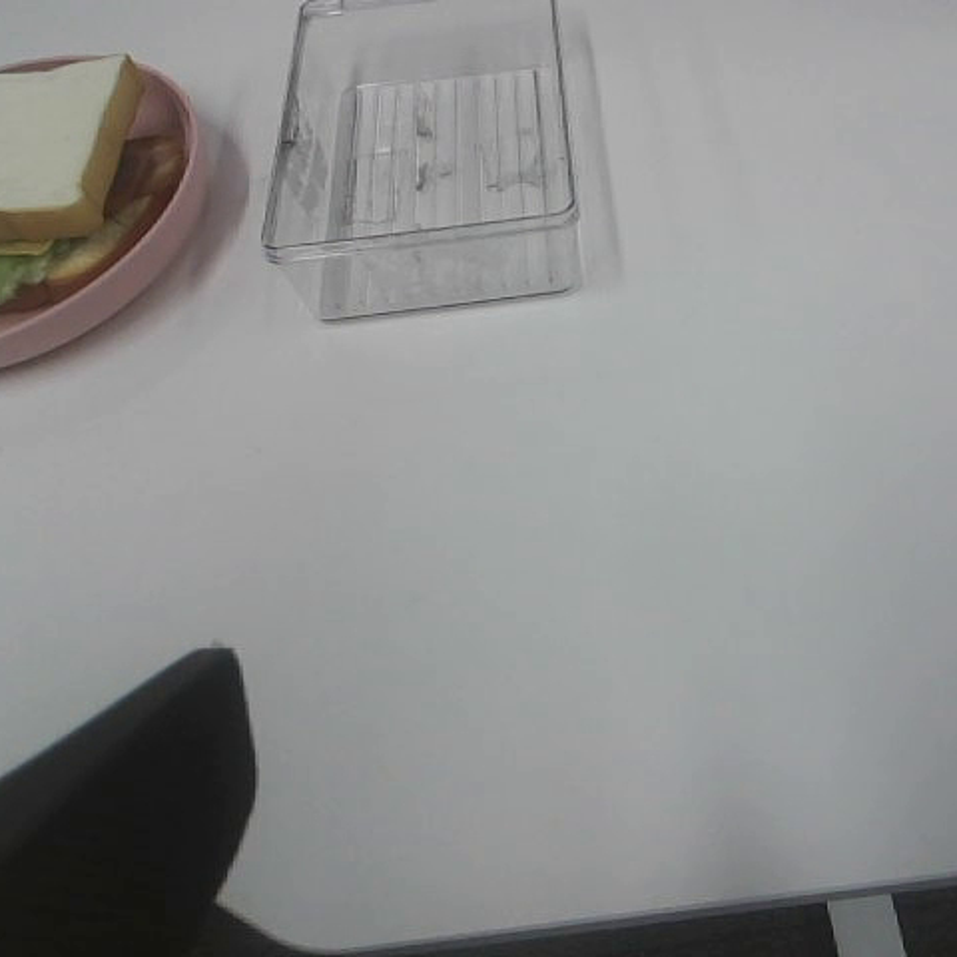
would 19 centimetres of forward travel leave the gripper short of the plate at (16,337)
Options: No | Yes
Yes
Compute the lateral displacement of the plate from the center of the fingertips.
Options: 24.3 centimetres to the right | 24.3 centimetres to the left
24.3 centimetres to the left
